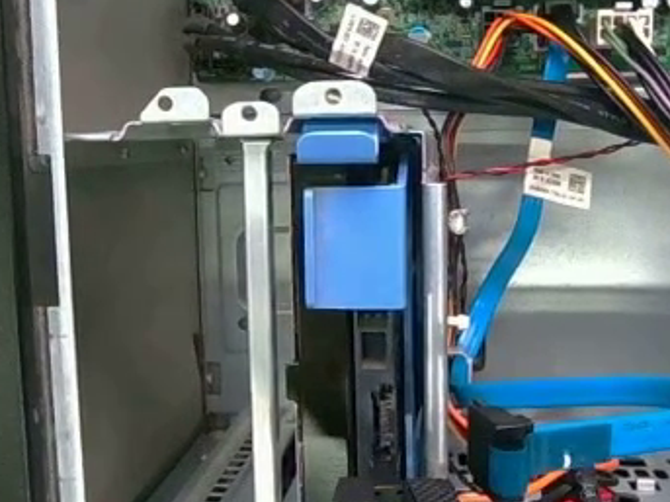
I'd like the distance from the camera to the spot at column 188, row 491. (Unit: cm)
26.1
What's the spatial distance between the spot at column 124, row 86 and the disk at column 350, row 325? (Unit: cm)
11.6
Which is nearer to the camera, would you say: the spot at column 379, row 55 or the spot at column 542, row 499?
spot at column 542, row 499
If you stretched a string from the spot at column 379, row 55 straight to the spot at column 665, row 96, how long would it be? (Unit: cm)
8.9
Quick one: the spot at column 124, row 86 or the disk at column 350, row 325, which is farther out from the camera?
spot at column 124, row 86
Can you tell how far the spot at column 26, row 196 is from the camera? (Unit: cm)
15.9
